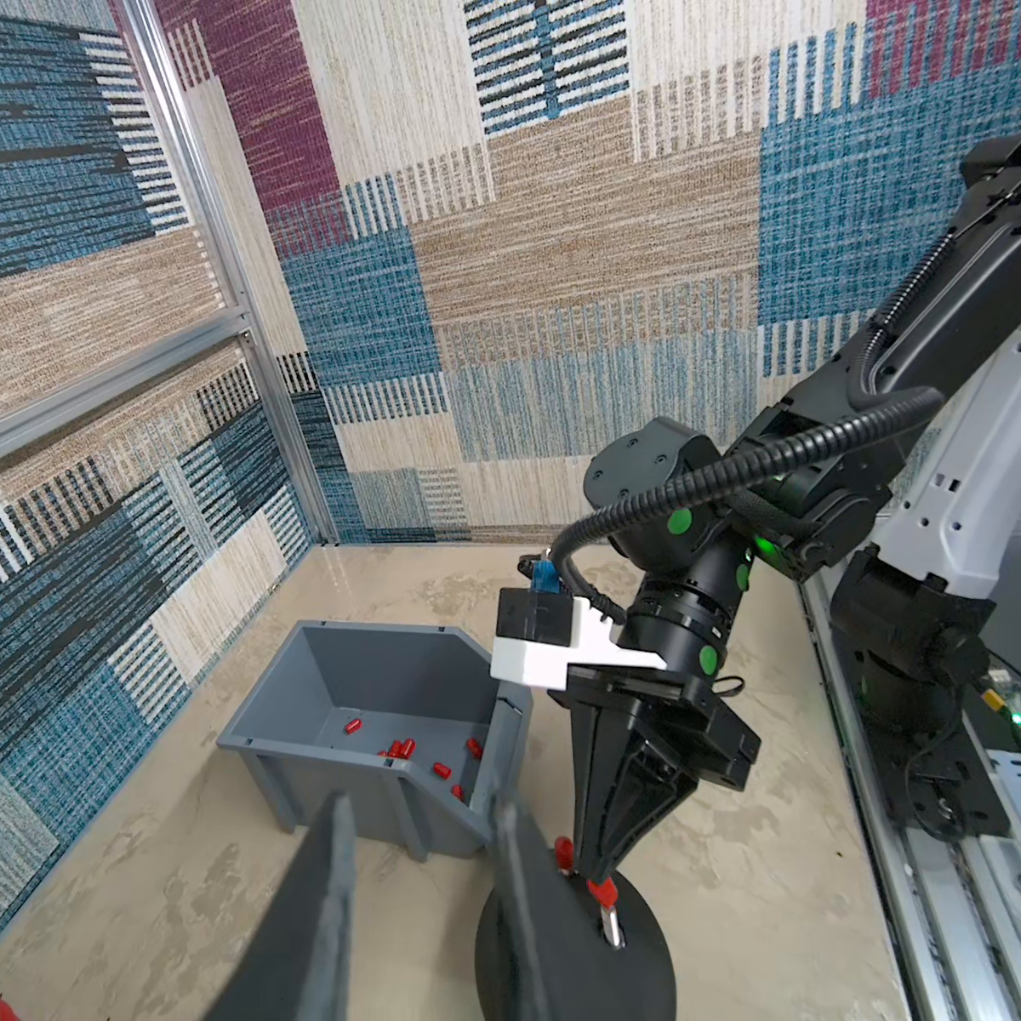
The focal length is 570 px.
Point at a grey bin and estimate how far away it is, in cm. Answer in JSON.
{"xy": [405, 678], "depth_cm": 61.0}
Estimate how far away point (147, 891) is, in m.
0.534
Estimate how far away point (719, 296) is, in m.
0.649
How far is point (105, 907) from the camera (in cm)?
53.0
